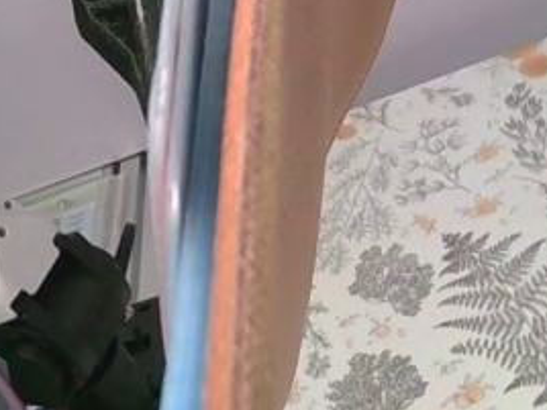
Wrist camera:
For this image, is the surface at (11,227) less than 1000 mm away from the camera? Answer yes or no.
yes
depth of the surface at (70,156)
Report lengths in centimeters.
85.0 cm
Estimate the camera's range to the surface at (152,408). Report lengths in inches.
23.2 in
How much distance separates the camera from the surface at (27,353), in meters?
0.499 m
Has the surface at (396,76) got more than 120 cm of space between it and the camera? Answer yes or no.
no
